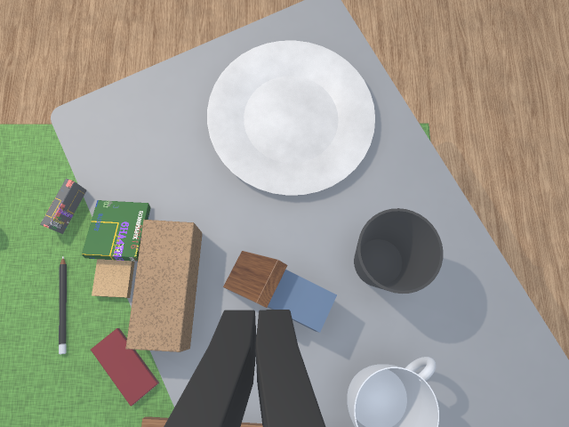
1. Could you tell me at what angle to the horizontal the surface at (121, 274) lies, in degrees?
0
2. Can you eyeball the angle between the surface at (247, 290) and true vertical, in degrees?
32
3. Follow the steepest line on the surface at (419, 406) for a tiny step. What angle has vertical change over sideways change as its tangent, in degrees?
84
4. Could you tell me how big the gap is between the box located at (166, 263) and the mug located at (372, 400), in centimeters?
18.8
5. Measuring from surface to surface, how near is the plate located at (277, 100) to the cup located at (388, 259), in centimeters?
7.8
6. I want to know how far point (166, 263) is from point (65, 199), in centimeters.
15.8
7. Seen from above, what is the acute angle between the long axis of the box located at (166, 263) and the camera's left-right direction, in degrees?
87
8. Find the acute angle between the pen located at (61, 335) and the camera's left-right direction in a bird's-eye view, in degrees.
84
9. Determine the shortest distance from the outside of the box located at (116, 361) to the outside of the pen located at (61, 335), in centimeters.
3.0
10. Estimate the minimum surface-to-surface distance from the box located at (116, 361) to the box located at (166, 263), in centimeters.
0.9
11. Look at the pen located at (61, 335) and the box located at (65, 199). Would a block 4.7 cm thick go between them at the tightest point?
No.
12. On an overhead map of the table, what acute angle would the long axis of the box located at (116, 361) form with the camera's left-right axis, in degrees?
50
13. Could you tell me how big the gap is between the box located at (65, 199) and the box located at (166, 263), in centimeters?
10.8
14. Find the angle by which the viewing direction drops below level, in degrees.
76
